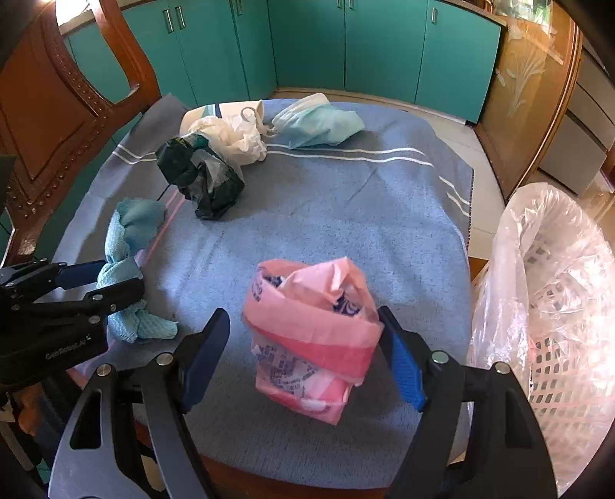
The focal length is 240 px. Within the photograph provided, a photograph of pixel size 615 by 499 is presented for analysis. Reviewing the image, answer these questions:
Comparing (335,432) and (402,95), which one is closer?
(335,432)

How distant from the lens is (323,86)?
119.4 centimetres

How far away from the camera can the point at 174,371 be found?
2.62 inches

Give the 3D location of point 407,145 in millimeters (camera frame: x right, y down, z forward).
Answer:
(104, -105, 205)

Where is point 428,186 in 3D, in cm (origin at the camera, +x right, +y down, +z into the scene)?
(10.5, -5.4, 17.7)

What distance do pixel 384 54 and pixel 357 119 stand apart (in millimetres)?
1214

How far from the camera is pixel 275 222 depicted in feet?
0.593

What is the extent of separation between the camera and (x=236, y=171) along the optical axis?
17.9cm

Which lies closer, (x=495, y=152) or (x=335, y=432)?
(x=335, y=432)

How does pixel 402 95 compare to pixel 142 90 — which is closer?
pixel 142 90

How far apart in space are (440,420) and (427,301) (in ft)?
0.319

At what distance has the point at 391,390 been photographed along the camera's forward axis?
0.107 metres

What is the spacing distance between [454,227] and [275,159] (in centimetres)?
17.5

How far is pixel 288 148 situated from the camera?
229mm

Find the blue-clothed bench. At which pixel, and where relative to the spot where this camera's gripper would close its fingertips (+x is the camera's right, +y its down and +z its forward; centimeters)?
[346, 215], offset (3.1, -6.2, 4.7)

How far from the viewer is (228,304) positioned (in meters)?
0.148

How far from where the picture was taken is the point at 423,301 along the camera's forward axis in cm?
13.1

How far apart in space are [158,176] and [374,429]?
31.8cm
